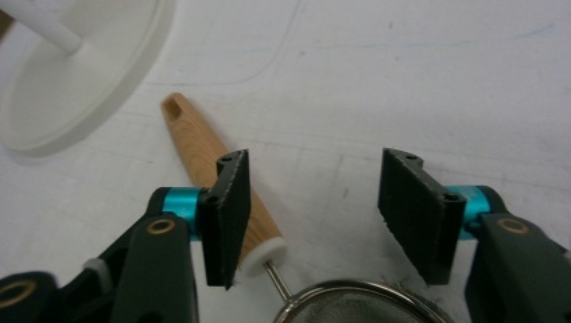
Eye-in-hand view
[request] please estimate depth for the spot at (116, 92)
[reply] 0.210 meters
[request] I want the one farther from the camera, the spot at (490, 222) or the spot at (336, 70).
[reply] the spot at (336, 70)
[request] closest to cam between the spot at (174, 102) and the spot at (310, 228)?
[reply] the spot at (310, 228)
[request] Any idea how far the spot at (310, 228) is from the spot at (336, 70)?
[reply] 0.078 meters
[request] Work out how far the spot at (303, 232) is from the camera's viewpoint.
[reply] 0.119 meters
